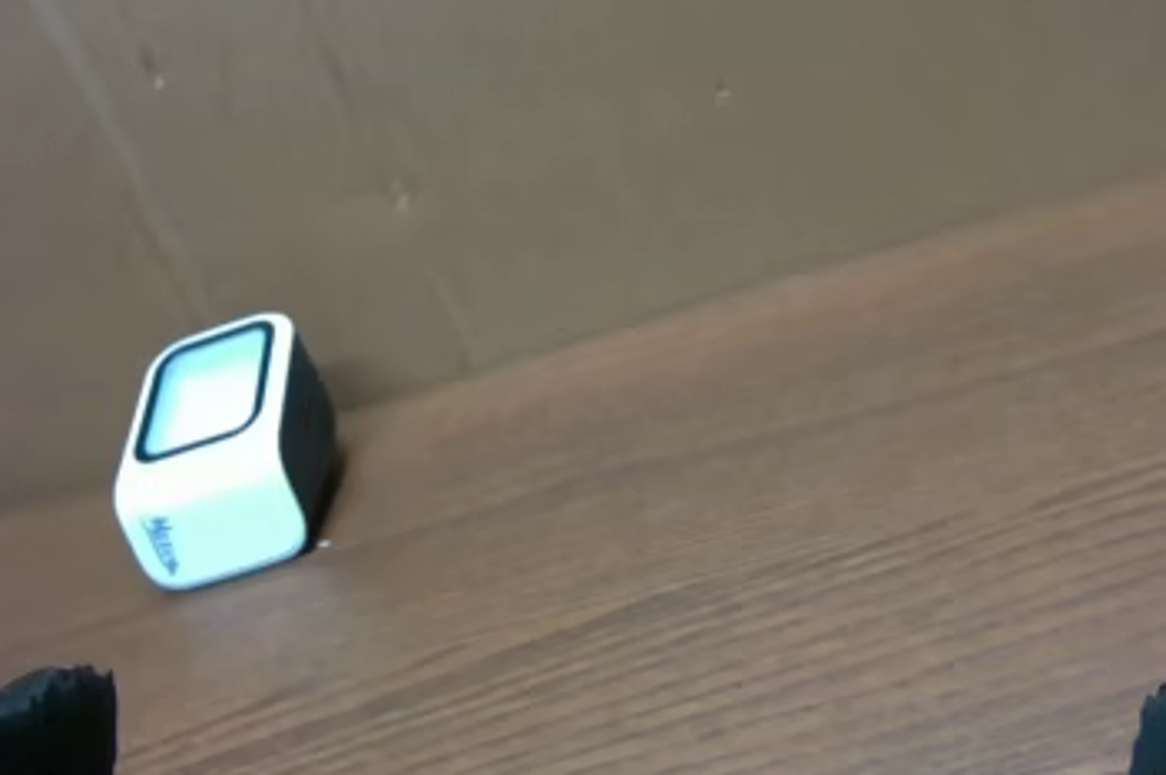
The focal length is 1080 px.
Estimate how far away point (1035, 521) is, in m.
0.375
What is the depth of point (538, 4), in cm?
56.6
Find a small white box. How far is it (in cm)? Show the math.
Location: (226, 478)
Endpoints: (118, 484), (333, 417)
Size in pixels = sqrt((333 - 118)^2 + (484 - 417)^2) = 225 px
Physical size: about 11.1 cm
Distance = focal length * physical size / size in pixels = 1080 * 11.1 / 225 = 53.3 cm
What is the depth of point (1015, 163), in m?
0.595
